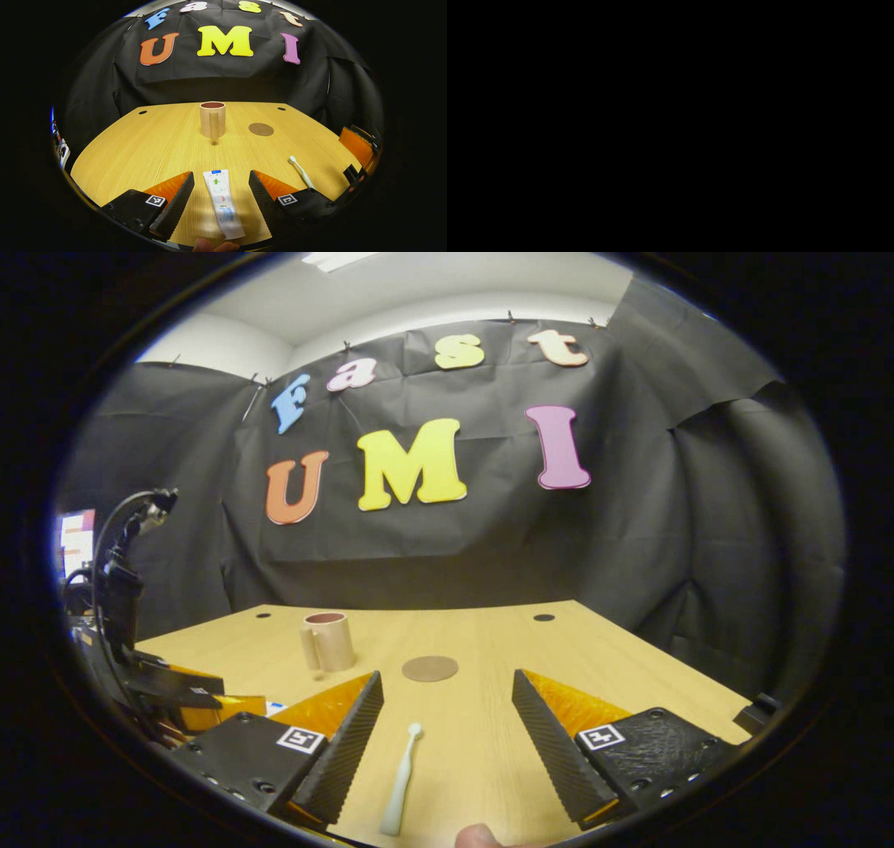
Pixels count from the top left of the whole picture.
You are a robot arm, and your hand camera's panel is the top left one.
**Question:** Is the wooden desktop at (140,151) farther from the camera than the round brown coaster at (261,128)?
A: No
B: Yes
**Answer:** A

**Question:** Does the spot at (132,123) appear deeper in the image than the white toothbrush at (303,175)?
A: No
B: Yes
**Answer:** B

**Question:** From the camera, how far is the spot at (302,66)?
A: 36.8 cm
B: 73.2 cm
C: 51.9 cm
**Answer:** C

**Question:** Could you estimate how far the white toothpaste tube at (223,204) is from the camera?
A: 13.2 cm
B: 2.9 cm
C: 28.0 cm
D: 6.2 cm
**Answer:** A

